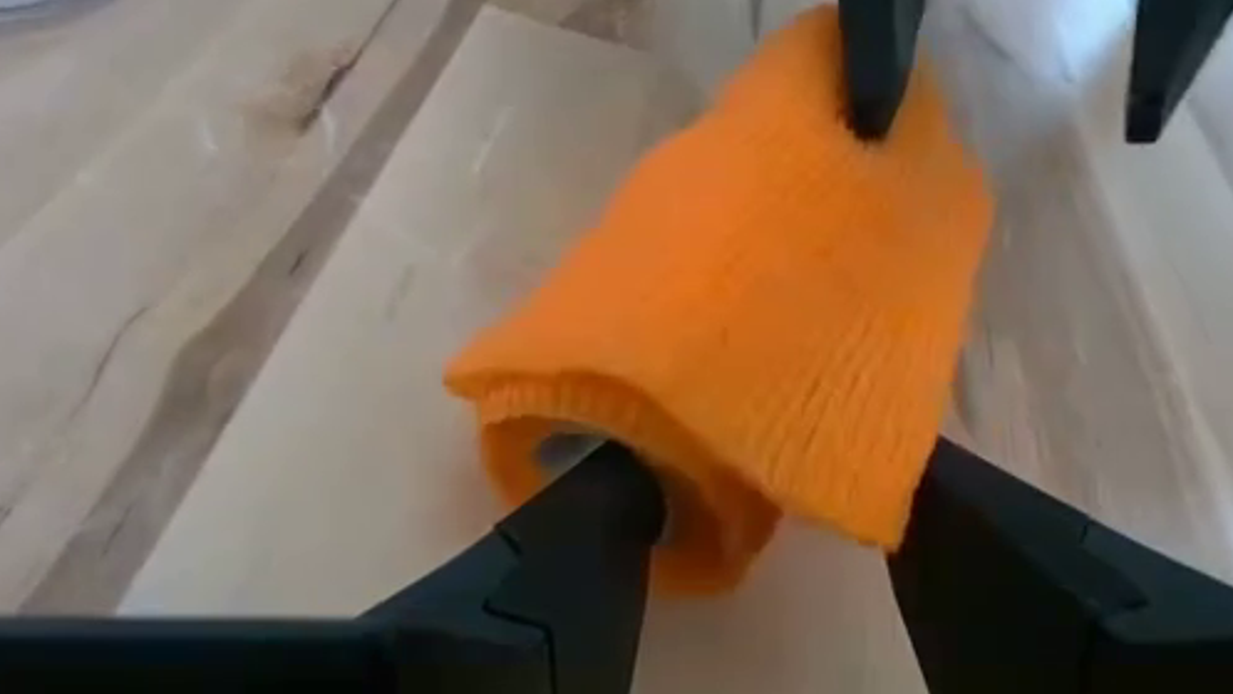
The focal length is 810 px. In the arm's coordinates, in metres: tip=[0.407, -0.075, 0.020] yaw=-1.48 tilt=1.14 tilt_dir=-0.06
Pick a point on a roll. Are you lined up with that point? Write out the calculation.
Roll: at (755, 343)
Where the gripper would land if lowered vertically: (760, 465)
Error right in the image ~ -0.010 m
Error up in the image ~ -0.002 m
Image right, in the arm's axes = (cos(yaw), sin(yaw)) = (cos(-1.48), sin(-1.48)) = (0.091, -0.996)
Image up, in the arm's axes = (-sin(yaw), cos(yaw)) = (0.996, 0.091)
Move = error right * image right + error up * image up = -0.010 * (0.091, -0.996) + (-0.002) * (0.996, 0.091) = (-0.003, 0.010) m
Target = tip + move = (0.407, -0.075) + (-0.003, 0.010) = (0.404, -0.065) m
Length of the move = sqrt((-0.003)**2 + 0.010**2) = 0.010 m
Lined up (within 0.02 m)? 0.010 < 0.02, so yes
